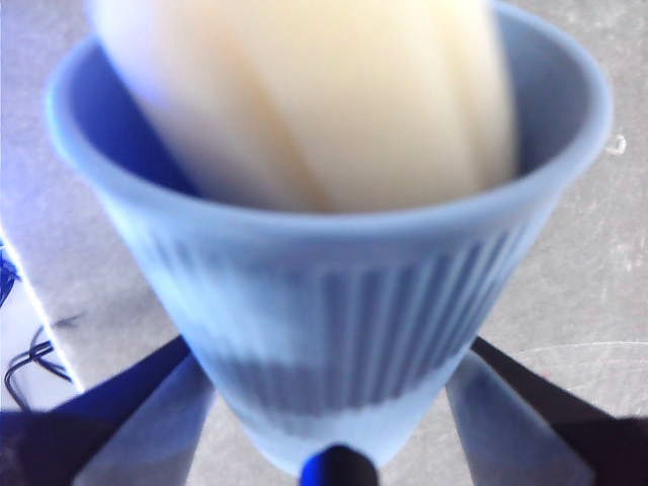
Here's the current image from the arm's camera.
Relative to the camera, the spot at [270, 94] sits at a depth of 10.4 centimeters.
The image puts the spot at [100, 143] at a depth of 7.4 centimeters.
The camera is separated from the spot at [631, 110] by 25.8 centimeters.
The range from the camera to the spot at [506, 96] is 8.6 centimeters.
Between the spot at [514, 368] and the spot at [600, 309], the nearer to the camera turns out to be the spot at [514, 368].
The depth of the spot at [151, 362] is 9.2 centimeters.
